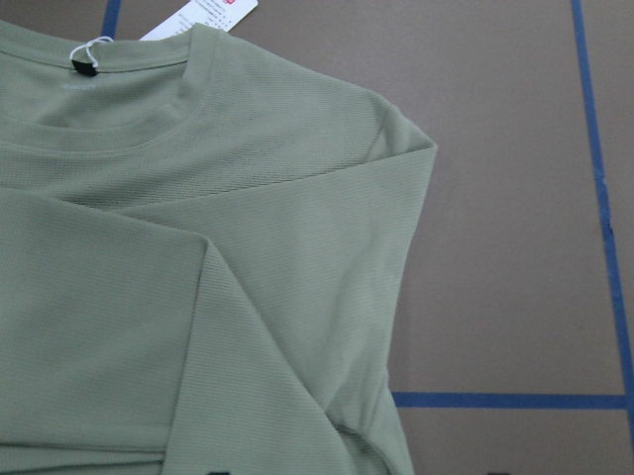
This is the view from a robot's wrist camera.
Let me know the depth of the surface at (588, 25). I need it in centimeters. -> 41.8 cm.
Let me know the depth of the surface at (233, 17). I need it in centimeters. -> 37.0 cm.
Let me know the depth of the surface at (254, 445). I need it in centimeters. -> 28.0 cm.
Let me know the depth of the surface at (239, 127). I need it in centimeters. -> 34.3 cm.
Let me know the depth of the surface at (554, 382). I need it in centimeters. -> 32.5 cm.
